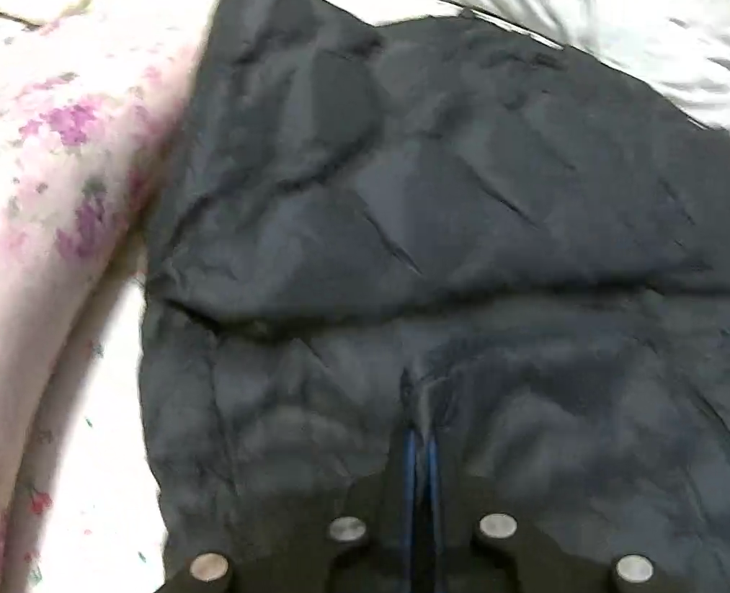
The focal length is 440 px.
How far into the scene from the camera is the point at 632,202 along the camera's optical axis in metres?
0.238

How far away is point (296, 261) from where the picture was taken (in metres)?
0.169

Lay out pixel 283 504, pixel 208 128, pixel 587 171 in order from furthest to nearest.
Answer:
pixel 587 171
pixel 208 128
pixel 283 504

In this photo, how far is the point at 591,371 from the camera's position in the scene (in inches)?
7.38

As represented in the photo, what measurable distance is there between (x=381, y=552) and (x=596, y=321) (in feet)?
0.618

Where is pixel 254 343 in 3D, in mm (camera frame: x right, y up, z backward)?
(-43, -17, -168)

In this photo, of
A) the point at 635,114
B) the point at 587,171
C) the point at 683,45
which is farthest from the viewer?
the point at 683,45

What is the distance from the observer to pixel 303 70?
0.199m

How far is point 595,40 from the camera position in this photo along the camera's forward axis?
1.581 ft

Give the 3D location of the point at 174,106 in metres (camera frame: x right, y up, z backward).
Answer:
(-0.105, 0.104, -0.211)

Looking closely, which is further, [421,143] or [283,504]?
[421,143]

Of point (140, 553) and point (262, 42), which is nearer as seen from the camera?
point (140, 553)

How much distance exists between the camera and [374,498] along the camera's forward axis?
0.083 metres

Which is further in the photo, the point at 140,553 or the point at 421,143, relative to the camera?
the point at 421,143

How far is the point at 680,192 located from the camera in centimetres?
26.0

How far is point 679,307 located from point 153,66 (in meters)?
0.354

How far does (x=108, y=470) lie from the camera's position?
0.483 ft

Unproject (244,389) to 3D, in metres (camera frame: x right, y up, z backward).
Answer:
(-0.045, -0.033, -0.158)

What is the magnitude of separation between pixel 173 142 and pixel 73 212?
0.277 ft

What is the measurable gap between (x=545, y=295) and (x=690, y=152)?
0.265 metres

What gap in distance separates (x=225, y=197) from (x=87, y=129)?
7.7 cm

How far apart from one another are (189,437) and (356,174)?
0.417 ft

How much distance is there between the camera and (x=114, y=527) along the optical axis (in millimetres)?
134
